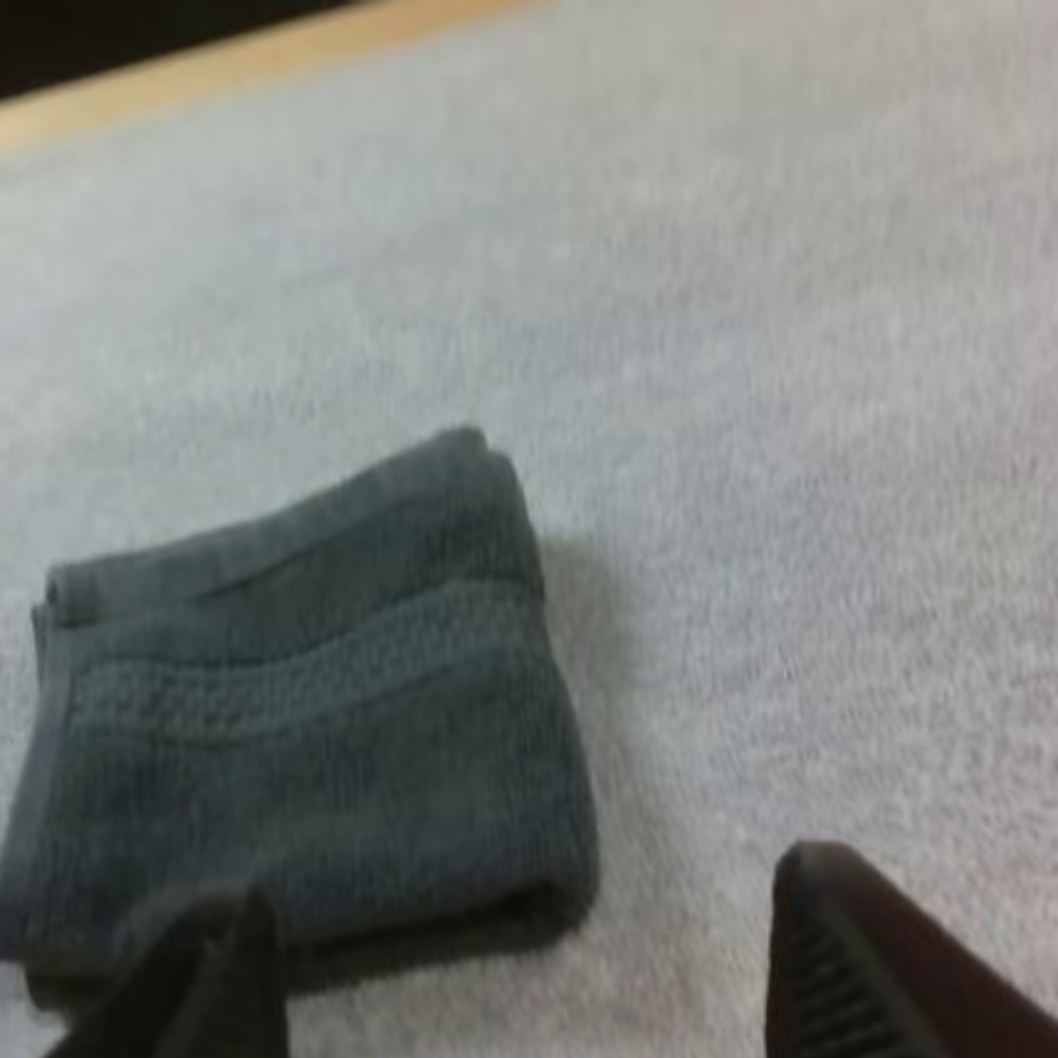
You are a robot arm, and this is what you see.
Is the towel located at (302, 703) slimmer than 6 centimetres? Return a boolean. false
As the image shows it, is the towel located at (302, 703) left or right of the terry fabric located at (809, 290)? left
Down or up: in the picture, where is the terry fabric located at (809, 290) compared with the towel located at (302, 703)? up
